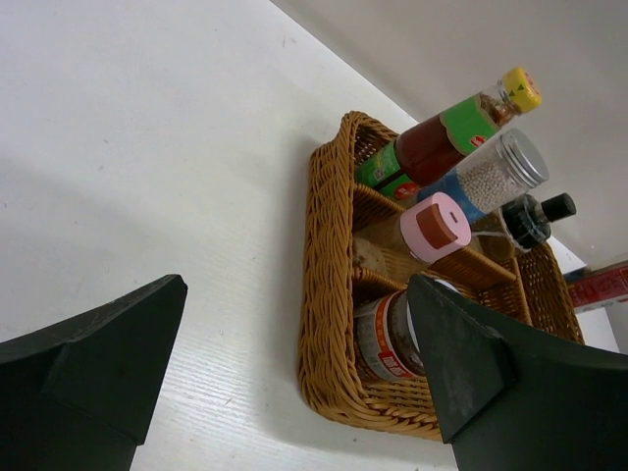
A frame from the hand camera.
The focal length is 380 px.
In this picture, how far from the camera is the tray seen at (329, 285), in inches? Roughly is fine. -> 11 inches.
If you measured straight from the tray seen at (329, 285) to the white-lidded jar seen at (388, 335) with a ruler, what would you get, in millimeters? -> 56 millimeters.
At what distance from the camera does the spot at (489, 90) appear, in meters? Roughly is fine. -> 0.28 meters.
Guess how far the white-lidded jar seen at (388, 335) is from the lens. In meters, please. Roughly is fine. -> 0.26 meters.
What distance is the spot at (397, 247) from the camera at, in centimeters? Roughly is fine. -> 30 centimeters.
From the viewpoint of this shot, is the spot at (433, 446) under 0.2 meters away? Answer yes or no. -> No.
